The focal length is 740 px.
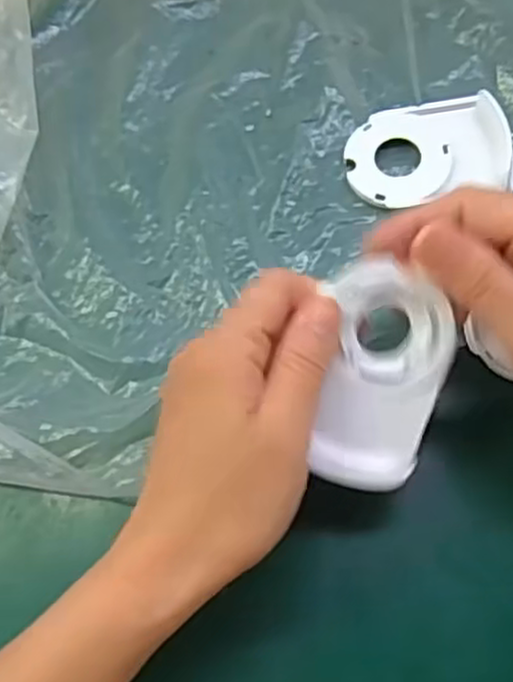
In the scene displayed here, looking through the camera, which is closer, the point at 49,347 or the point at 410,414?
the point at 410,414

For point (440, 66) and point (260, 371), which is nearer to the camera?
point (260, 371)

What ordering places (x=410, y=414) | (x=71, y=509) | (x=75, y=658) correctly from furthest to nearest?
1. (x=71, y=509)
2. (x=410, y=414)
3. (x=75, y=658)

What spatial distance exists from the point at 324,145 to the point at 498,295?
164mm

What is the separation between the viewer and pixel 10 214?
36.8cm

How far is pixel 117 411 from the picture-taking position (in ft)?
1.116

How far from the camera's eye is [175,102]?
406 mm

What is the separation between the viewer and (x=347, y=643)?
0.976 ft

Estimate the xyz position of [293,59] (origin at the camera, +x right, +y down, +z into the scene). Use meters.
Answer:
(0.020, -0.153, 0.409)

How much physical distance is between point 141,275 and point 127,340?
0.115 feet

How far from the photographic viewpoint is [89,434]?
332mm

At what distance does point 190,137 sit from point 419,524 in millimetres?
230

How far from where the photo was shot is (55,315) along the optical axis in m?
0.356

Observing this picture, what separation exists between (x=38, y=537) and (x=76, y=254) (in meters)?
0.138

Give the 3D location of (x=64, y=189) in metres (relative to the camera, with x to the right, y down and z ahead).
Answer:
(-0.100, -0.079, 0.390)

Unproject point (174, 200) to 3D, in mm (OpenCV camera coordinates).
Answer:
(-42, -72, 383)

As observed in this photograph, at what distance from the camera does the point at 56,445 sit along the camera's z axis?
0.328m

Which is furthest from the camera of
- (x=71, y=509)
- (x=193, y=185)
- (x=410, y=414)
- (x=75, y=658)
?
(x=193, y=185)

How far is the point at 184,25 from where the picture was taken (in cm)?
42.1

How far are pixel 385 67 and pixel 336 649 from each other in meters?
0.298

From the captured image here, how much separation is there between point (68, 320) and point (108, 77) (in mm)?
146

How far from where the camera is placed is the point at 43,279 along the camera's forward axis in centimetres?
37.2

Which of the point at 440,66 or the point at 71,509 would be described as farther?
the point at 440,66
